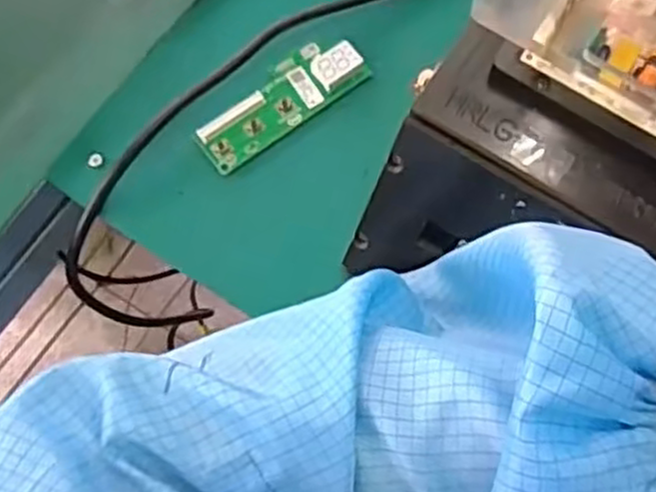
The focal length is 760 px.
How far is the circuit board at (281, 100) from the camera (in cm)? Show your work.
Edges: (204, 156), (356, 49)
Actual size: about 10.2 cm
Size in pixels = sqrt((356 - 204)^2 + (156 - 49)^2) = 186 px
Depth = focal length * actual size / size in pixels = 760 * 10.2 / 186 = 41.7 cm
